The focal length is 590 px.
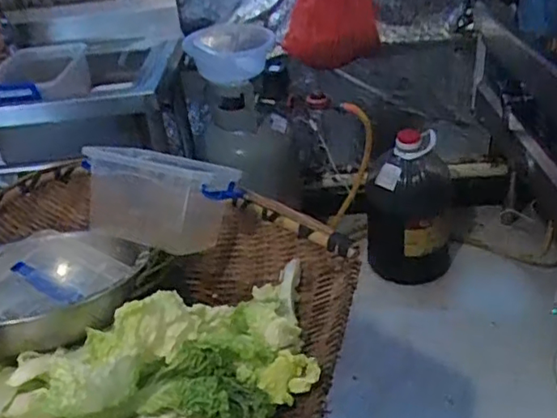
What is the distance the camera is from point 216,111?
165.5cm

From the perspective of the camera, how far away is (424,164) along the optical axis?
1743 millimetres

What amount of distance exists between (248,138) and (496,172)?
0.908 metres

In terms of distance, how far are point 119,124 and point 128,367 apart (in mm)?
898

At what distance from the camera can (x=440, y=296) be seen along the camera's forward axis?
1.909 m

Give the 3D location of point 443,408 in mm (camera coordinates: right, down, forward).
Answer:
(433, 525, 1553)

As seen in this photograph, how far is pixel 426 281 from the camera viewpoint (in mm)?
1931

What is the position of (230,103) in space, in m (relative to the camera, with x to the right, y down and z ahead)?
(-0.134, -0.294, 1.641)

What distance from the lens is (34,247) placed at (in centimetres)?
97.0

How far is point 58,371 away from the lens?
58.3cm

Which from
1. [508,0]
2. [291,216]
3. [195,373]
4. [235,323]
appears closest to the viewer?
[195,373]

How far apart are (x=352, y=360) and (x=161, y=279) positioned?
78.9cm

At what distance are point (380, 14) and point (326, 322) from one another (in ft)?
3.660

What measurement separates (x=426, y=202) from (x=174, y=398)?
138.2 cm

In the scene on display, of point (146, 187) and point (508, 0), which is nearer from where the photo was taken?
point (146, 187)

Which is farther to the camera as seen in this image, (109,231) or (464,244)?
(464,244)

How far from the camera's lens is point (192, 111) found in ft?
5.937

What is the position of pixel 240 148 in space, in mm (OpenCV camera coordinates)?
(-114, -179, 1750)

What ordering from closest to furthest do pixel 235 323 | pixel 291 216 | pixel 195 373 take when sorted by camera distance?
1. pixel 195 373
2. pixel 235 323
3. pixel 291 216

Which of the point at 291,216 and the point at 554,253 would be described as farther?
the point at 554,253

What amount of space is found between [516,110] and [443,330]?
67.1 cm

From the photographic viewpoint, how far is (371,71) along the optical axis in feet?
6.188

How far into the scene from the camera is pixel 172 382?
0.691 m
